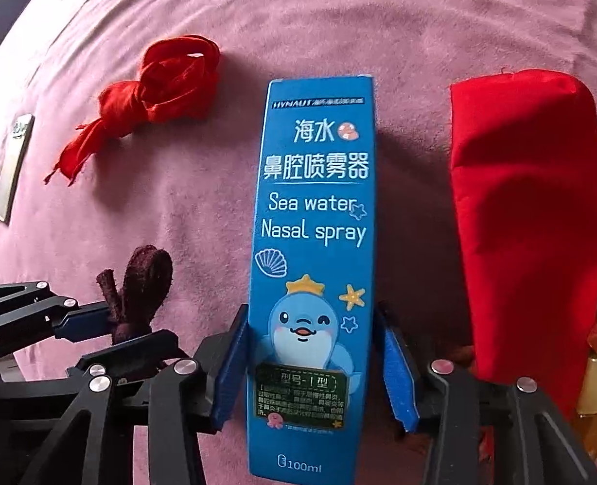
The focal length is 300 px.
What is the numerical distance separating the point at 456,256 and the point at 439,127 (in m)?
0.070

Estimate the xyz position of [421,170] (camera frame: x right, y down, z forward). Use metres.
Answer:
(0.063, -0.037, 0.141)

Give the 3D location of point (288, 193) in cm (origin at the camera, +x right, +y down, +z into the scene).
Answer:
(-0.4, -1.8, 10.9)

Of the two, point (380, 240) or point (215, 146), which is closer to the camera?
point (380, 240)

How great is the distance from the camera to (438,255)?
13.7cm

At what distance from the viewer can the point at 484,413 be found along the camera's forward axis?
0.062 metres

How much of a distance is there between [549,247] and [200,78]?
0.195 metres

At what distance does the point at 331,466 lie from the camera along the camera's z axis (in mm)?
93

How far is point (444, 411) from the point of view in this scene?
0.060 meters

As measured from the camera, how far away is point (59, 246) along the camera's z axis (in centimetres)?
21.5

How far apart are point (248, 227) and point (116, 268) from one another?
0.112 meters

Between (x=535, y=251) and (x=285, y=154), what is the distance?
10.2cm

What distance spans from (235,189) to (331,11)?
0.142 meters

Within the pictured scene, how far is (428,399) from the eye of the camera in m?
0.068

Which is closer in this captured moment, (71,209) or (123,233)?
(123,233)

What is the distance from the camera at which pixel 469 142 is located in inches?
3.42

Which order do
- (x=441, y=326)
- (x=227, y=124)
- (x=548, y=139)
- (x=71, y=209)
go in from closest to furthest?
(x=548, y=139), (x=441, y=326), (x=227, y=124), (x=71, y=209)

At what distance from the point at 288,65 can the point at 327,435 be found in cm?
19.8

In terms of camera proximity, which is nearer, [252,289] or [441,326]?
[252,289]

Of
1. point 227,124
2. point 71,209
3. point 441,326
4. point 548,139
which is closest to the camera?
point 548,139

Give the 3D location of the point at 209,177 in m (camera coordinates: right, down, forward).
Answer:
(-0.054, -0.039, 0.171)

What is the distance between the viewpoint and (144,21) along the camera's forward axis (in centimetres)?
20.9

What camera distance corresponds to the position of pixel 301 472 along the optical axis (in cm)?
9.6
